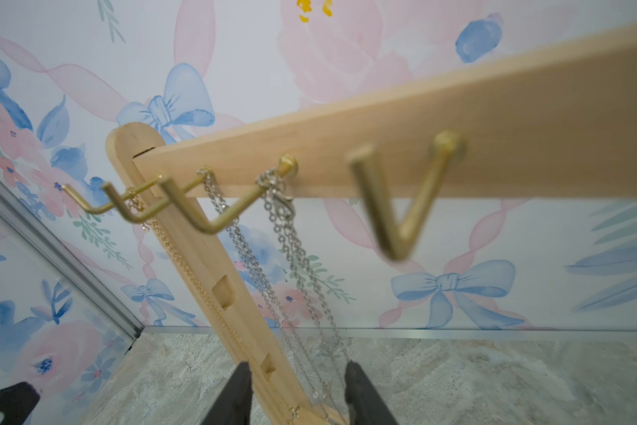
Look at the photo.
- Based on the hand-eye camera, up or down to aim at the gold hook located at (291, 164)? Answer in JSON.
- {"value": "up"}
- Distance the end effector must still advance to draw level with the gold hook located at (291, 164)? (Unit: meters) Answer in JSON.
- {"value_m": 0.011}
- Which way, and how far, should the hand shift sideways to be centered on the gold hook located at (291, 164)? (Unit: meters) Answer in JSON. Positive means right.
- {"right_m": -0.004}
